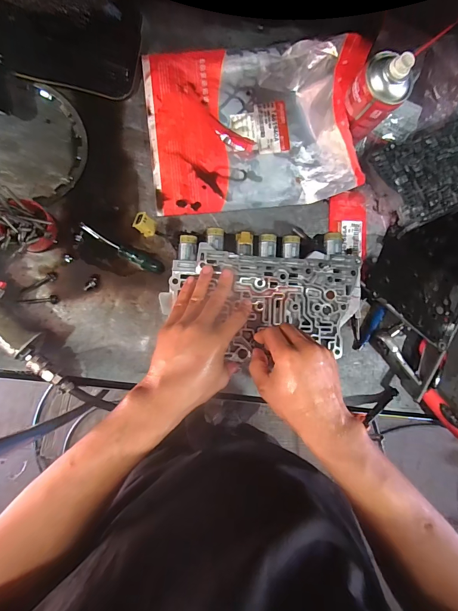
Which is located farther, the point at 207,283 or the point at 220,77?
the point at 220,77

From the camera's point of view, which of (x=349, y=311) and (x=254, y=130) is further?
(x=254, y=130)

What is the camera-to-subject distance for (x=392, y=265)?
553 millimetres

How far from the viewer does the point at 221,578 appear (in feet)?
0.715

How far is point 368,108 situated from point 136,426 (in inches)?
18.29

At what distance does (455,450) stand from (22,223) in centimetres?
165.5

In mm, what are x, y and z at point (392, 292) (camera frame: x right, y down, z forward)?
(260, -21, 539)

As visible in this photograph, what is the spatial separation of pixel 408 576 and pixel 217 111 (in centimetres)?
64.3

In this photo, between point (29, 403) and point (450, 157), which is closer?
point (450, 157)

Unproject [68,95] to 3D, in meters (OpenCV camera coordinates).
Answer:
(-0.253, -0.330, 0.534)

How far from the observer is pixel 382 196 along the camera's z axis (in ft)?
1.854

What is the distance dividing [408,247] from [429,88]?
28.2 cm

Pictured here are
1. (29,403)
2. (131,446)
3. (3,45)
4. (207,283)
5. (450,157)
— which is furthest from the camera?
(29,403)

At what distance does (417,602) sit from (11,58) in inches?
32.79

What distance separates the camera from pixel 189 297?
1.352 ft

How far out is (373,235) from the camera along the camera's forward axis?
22.41 inches

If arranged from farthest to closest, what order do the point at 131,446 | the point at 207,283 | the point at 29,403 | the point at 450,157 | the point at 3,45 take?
1. the point at 29,403
2. the point at 450,157
3. the point at 3,45
4. the point at 207,283
5. the point at 131,446

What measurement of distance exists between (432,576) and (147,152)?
62.7 centimetres

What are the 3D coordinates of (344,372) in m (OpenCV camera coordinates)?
(0.188, 0.108, 0.548)

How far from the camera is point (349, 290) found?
461 millimetres

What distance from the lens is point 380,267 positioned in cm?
55.3

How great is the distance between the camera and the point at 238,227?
54.8cm

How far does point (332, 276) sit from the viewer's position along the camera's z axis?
1.509ft
